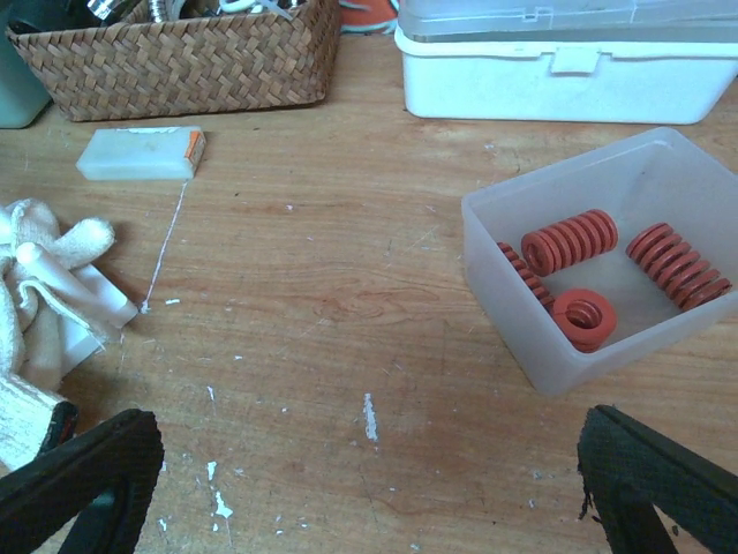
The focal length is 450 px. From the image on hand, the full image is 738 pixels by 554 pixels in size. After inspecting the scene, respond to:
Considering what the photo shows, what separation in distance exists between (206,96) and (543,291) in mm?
328

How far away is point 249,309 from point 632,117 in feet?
1.129

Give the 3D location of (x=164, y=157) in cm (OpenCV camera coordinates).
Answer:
(-16.6, -9.6, 36.7)

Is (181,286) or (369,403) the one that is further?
(181,286)

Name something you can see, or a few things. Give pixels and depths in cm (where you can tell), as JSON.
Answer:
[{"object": "small white block", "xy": [138, 152], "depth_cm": 37.3}, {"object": "clear plastic box", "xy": [542, 346]}, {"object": "wicker basket", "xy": [173, 58], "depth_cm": 37.0}, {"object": "white lidded box", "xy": [565, 69], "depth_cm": 33.6}]

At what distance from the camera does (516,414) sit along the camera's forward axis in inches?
9.76

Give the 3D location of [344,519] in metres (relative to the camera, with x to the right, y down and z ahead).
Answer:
(-0.011, 0.123, 0.224)

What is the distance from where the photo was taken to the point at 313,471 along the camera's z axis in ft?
0.781

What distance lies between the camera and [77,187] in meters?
0.380

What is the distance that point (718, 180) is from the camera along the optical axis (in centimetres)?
24.8

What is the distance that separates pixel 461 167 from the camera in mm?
362

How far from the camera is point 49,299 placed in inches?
9.98

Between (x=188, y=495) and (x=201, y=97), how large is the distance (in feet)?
1.065

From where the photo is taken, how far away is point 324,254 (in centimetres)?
32.1

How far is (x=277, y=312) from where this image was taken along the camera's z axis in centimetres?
29.6

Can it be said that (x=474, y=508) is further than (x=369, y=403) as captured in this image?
No

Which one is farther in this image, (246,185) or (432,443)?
(246,185)

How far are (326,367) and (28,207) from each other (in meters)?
0.235
